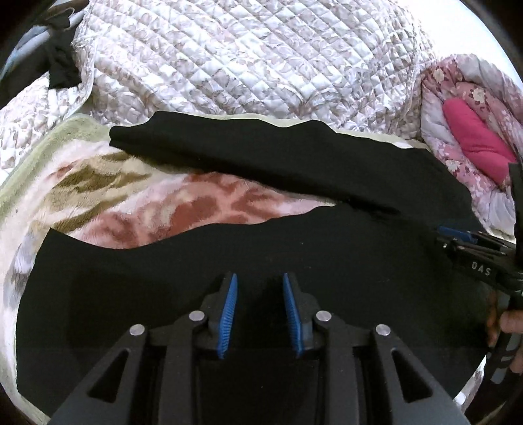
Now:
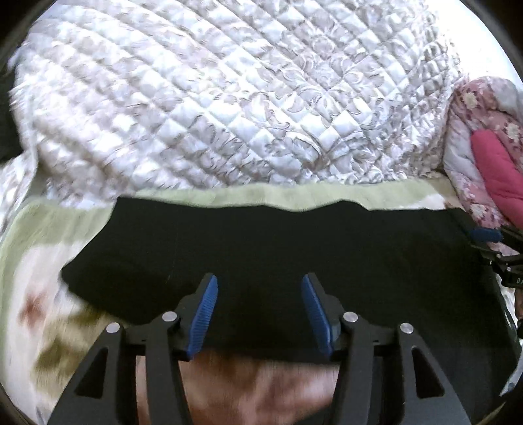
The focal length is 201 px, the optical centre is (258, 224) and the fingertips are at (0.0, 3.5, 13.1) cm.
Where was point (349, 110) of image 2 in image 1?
[324, 73]
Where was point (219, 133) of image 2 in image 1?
[232, 80]
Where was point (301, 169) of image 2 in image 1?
[289, 113]
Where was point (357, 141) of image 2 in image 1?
[331, 94]
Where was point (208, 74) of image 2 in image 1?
[228, 46]
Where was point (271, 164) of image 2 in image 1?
[266, 105]
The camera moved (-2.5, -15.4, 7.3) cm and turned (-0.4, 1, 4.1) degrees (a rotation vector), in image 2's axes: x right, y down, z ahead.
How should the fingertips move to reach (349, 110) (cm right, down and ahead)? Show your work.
In image 1: (324, 73)
Lens distortion: too large to triangulate
Depth by eye ≈ 23.4 cm
Right of the camera ≈ 13.2 cm
Down from the camera ≈ -16.4 cm
Offset = (right, down, depth) - fingertips = (13.2, -16.4, 23.4) - (0.0, 3.5, 13.1) = (13.2, -19.9, 10.3) cm
If I closed now, would that point be between the fingertips? no
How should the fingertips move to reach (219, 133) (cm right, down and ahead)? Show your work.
In image 1: (232, 80)
Lens distortion: too large to triangulate
Depth by eye ≈ 23.1 cm
Right of the camera ≈ -4.9 cm
Down from the camera ≈ -11.5 cm
Offset = (right, down, depth) - fingertips = (-4.9, -11.5, 23.1) - (0.0, 3.5, 13.1) = (-4.9, -15.0, 10.0) cm
If I closed now, would that point be between the fingertips? no
